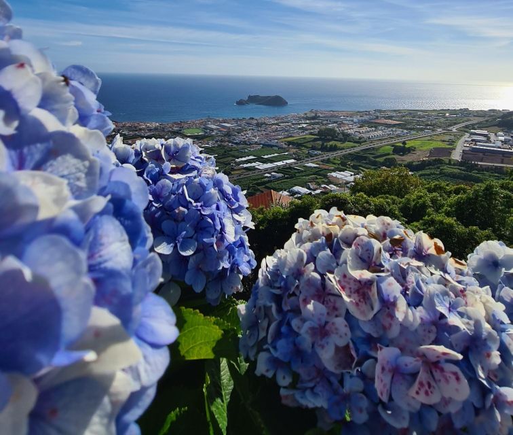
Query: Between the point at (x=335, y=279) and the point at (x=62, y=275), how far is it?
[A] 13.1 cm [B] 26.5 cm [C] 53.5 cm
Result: [B]
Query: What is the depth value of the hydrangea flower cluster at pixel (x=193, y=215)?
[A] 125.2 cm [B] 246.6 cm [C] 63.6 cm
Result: [C]
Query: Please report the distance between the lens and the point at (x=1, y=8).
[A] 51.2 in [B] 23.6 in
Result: [B]
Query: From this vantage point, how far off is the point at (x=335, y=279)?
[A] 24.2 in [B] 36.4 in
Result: [A]
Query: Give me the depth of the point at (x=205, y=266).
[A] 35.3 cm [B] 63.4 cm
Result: [B]
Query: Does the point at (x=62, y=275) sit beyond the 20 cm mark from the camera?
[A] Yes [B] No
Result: [A]
